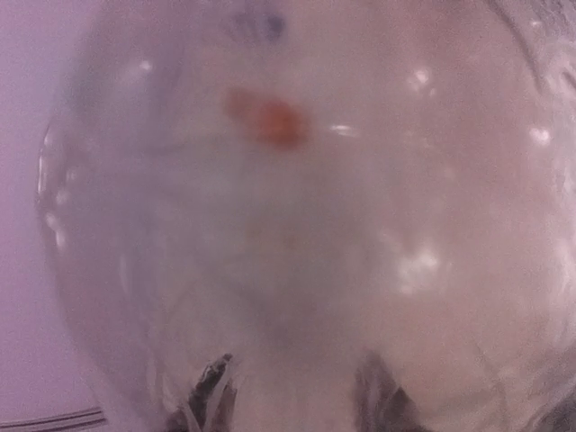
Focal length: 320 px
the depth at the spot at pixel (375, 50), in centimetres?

36.5cm

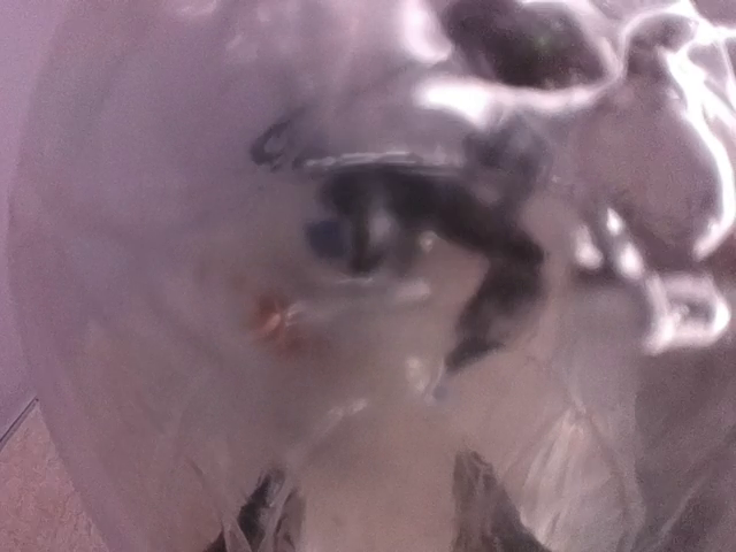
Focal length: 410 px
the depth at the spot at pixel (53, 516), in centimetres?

36.9cm

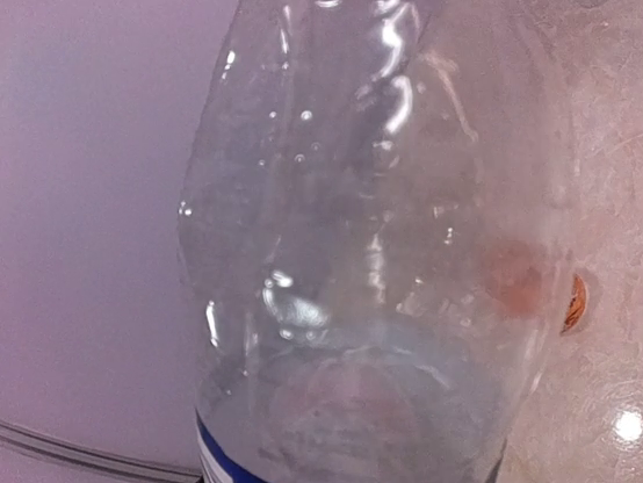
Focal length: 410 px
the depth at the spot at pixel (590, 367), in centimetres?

27.9cm

